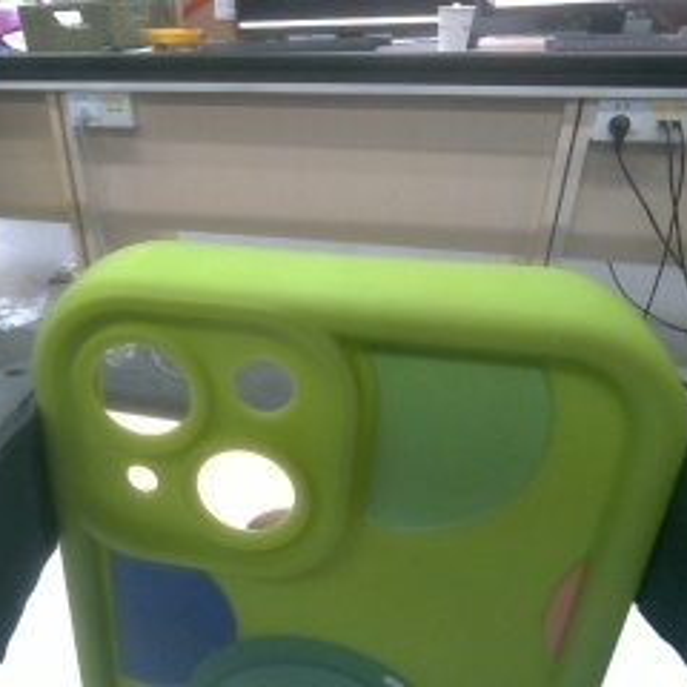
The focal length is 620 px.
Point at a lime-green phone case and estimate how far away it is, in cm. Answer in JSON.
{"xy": [462, 425], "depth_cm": 7.3}
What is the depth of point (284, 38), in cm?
164.1
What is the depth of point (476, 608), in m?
0.081
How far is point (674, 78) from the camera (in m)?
0.869
